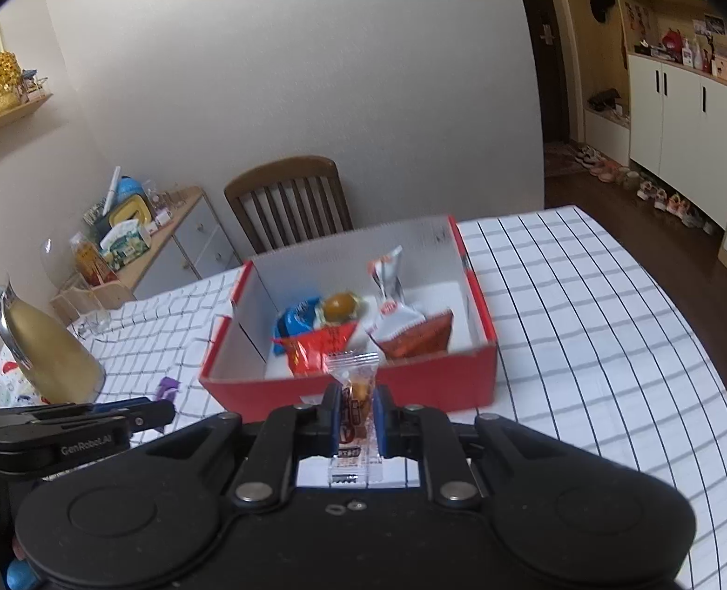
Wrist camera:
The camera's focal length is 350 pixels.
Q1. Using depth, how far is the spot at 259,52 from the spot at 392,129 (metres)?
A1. ~0.516 m

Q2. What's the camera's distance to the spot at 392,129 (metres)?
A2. I'd say 1.069 m.

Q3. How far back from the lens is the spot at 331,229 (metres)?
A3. Close to 1.209 m.

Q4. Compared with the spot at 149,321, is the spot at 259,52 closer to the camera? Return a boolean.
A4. false

